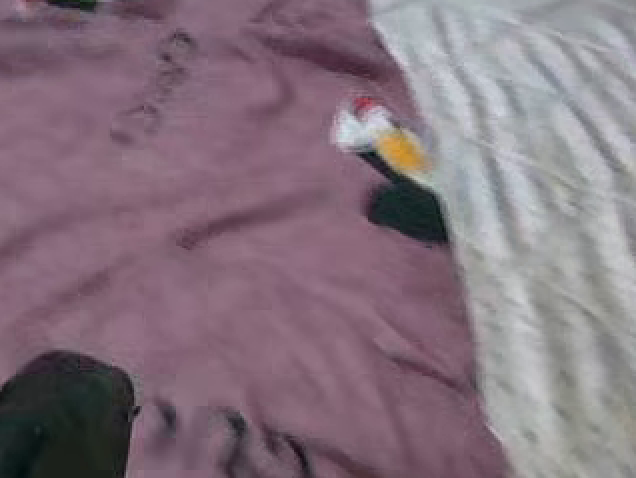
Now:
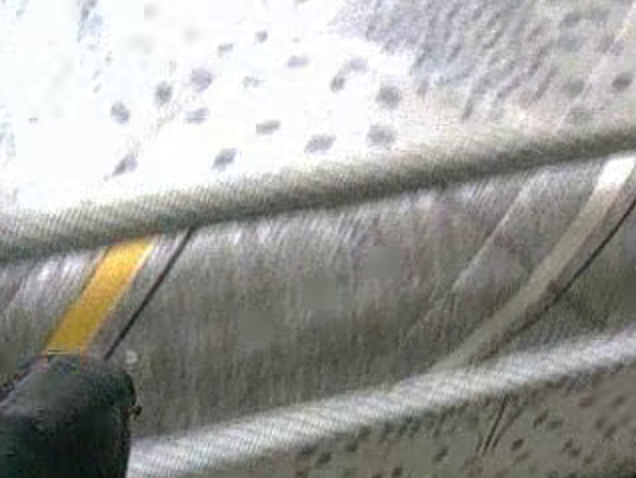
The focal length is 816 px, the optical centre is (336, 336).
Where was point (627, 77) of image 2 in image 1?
out of view
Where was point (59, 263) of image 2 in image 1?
out of view
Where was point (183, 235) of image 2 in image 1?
out of view
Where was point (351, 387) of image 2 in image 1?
out of view
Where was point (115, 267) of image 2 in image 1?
out of view
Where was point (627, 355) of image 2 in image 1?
out of view
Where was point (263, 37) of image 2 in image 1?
out of view
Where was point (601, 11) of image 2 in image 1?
out of view
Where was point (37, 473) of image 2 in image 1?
on the gripper
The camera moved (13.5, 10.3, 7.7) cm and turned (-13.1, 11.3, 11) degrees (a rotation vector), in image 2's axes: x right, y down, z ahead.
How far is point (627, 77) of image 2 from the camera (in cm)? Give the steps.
Match in image 1: out of view, so can't triangulate
Estimated depth ≈ 25.2 cm
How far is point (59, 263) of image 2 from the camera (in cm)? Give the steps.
Match in image 1: out of view, so can't triangulate
Estimated depth ≈ 20.2 cm
